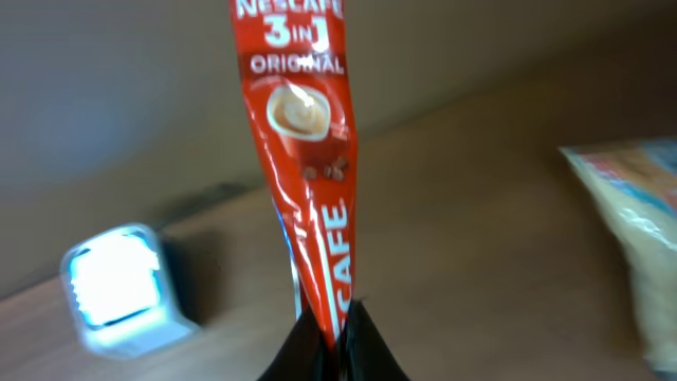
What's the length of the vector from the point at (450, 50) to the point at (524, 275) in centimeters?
24.7 centimetres.

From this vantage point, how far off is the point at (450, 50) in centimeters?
37.1 centimetres.

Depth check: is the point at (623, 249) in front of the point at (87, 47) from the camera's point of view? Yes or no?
No.

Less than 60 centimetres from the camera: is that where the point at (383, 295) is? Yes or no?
Yes.

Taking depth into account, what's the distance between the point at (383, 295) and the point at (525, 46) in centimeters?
33.9 centimetres.

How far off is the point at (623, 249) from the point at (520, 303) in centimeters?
11.5 centimetres.

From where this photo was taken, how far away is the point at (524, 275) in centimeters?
33.9 centimetres.

